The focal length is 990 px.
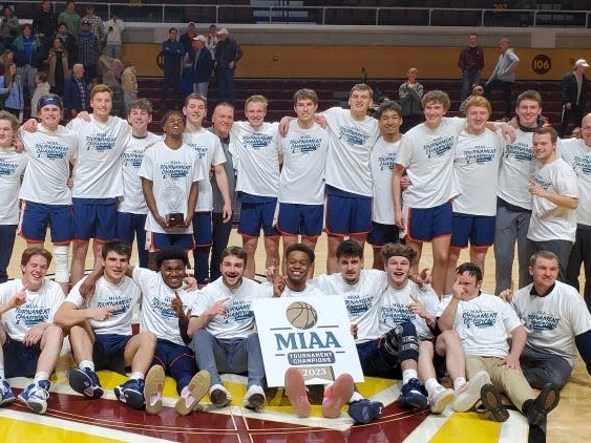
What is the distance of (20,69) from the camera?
19252mm

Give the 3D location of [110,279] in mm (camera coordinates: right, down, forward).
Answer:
(-1385, 437, 7333)

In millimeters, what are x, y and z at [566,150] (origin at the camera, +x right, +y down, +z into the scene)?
(2388, -627, 8910)

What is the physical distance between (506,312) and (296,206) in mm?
2416

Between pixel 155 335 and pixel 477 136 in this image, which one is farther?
pixel 477 136

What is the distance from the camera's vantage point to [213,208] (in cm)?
923

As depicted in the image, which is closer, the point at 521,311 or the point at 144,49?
the point at 521,311

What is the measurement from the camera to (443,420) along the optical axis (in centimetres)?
667

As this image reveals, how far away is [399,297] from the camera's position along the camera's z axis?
7.58 meters

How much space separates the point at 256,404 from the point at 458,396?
4.45ft

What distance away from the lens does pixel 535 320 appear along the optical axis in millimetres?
7630

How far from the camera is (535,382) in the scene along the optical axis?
7451mm

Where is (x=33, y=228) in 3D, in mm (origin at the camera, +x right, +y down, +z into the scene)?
(-2362, 62, 8758)

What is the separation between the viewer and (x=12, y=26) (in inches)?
793

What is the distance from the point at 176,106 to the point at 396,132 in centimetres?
1304

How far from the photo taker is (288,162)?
29.8 feet

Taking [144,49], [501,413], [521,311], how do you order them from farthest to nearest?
[144,49]
[521,311]
[501,413]

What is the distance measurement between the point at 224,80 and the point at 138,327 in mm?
11987

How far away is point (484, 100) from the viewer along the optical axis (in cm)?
875

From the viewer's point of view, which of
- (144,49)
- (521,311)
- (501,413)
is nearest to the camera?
(501,413)

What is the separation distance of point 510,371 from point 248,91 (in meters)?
17.0

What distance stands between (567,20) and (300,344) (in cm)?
2084

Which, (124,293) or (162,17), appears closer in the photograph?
(124,293)
